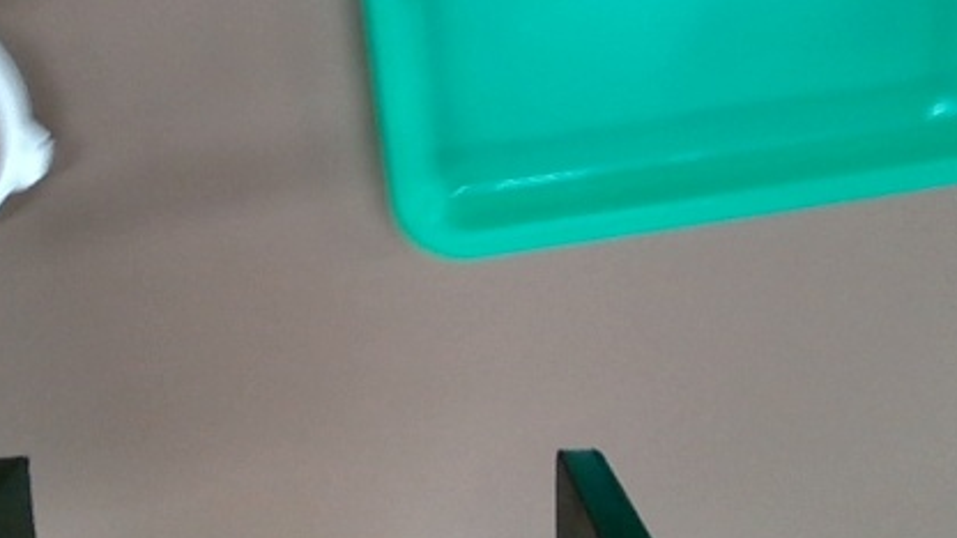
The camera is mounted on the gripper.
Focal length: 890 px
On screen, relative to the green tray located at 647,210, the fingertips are lower.
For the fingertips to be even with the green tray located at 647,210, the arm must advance 28.0 cm.
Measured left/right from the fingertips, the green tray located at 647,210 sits 16.0 cm right.
